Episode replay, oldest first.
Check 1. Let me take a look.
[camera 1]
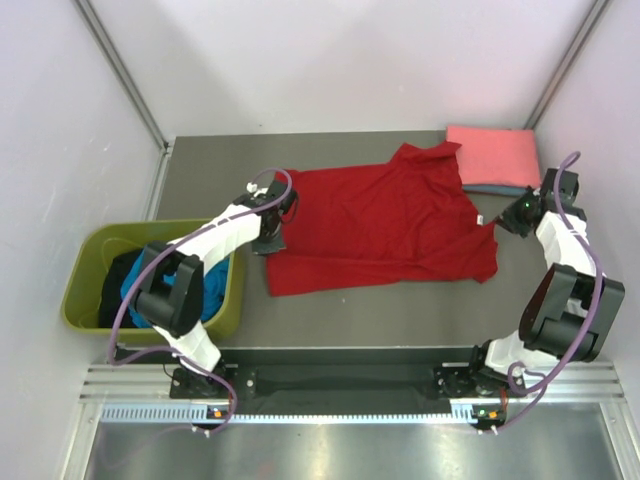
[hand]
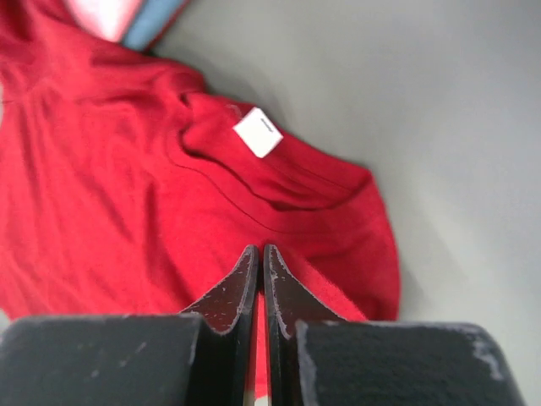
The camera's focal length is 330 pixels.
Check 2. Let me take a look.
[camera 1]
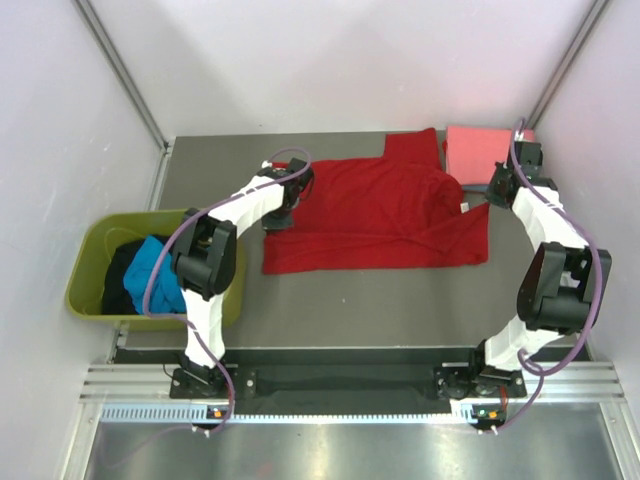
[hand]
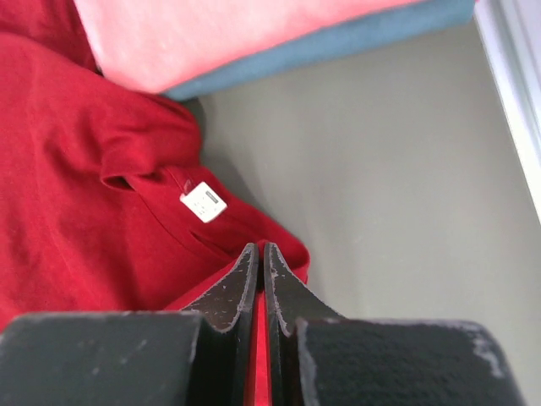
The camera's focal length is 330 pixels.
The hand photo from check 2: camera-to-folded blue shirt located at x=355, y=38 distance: 8.0 inches
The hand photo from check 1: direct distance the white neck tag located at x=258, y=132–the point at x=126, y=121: 5.3 inches
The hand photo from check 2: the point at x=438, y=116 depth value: 9.4 inches
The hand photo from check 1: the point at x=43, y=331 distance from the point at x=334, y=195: 8.1 inches
